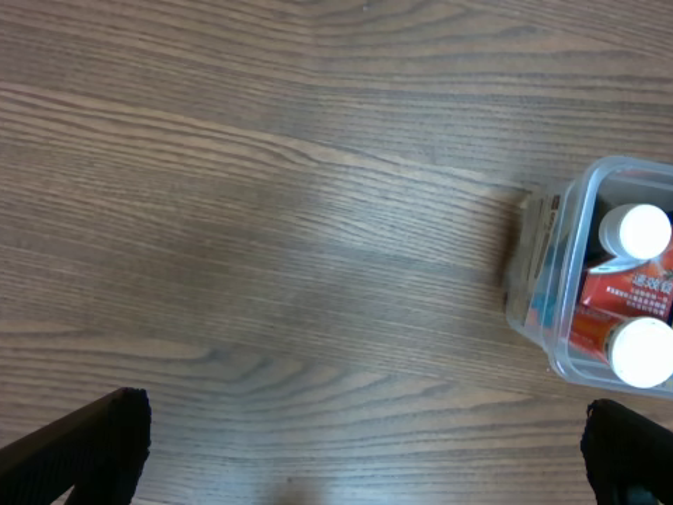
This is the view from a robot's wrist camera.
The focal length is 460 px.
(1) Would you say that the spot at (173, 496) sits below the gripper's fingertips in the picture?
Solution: yes
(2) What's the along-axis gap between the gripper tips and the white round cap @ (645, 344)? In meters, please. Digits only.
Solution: 0.105
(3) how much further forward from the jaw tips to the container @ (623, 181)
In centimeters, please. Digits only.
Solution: 18.9
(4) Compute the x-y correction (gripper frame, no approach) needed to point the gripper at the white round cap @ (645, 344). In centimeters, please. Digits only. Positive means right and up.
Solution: (13.5, -6.2)
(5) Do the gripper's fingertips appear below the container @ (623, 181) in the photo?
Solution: yes
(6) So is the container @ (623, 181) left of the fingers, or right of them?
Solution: right
